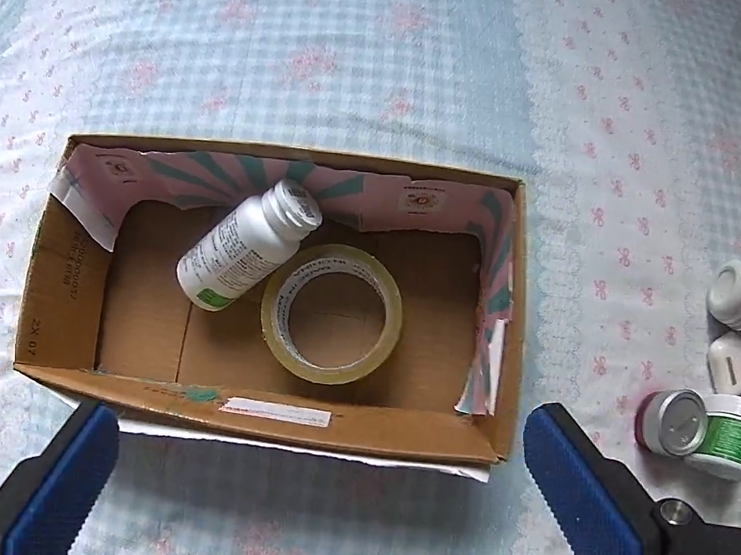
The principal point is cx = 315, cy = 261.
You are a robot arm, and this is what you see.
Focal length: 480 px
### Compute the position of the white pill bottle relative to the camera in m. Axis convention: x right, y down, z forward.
(-0.047, -0.016, 0.306)

